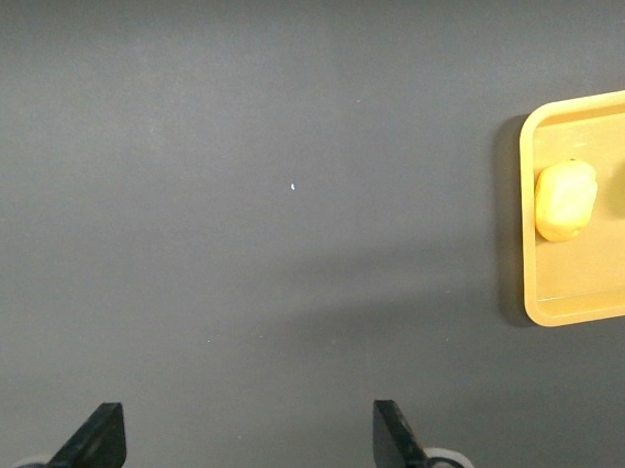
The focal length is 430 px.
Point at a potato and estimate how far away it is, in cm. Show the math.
Position in the image: (565, 199)
Edges: (566, 160), (566, 241)
Size in the image = 241 - 160 = 81 px
Real size ≈ 9.0 cm
Depth = focal length × real size / size in the image = 430 × 9.0 / 81 = 47.8 cm
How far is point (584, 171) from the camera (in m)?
0.46
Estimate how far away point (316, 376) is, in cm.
55.5
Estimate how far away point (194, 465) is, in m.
0.58
